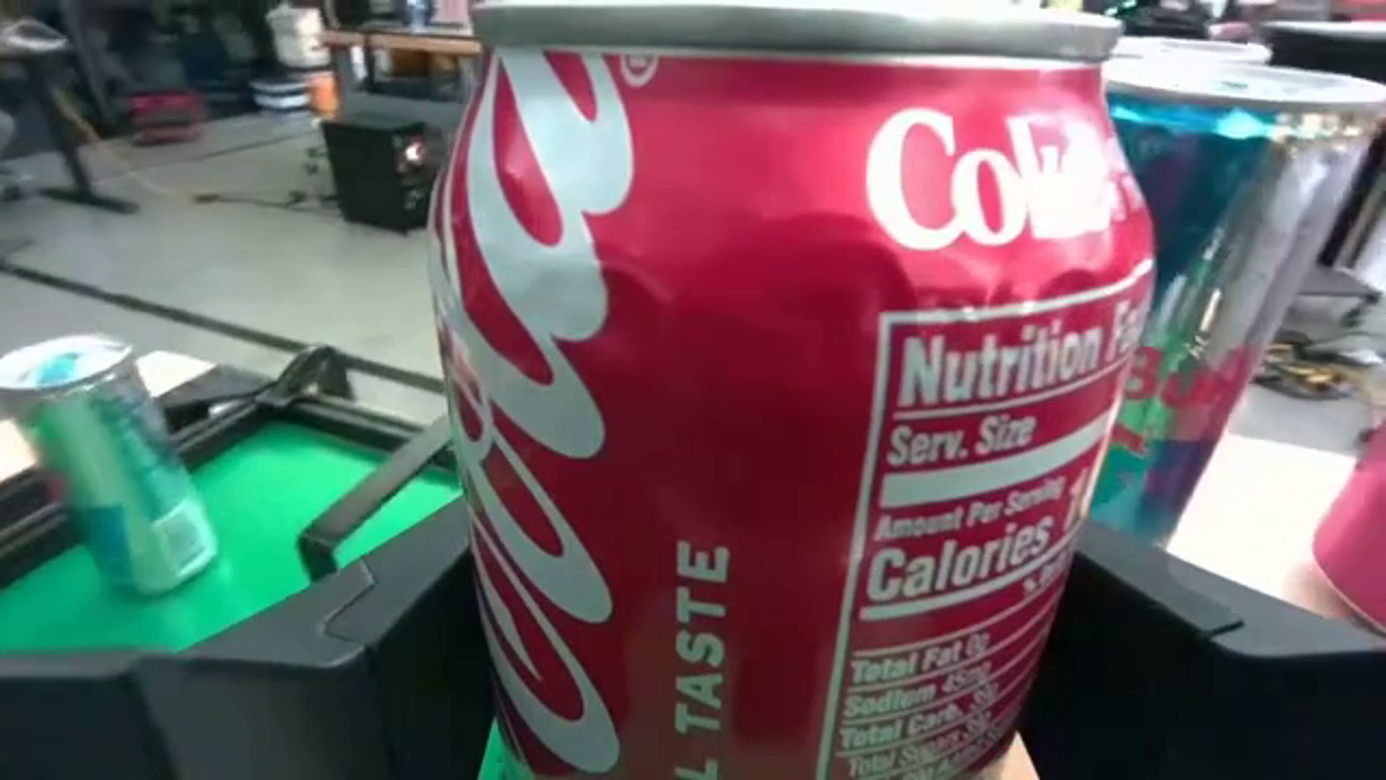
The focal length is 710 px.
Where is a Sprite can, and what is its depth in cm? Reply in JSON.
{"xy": [74, 397], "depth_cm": 31.9}
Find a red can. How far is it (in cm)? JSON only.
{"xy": [791, 226], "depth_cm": 4.3}
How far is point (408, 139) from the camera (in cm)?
305.2
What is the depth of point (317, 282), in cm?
270.2
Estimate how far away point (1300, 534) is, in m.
0.215
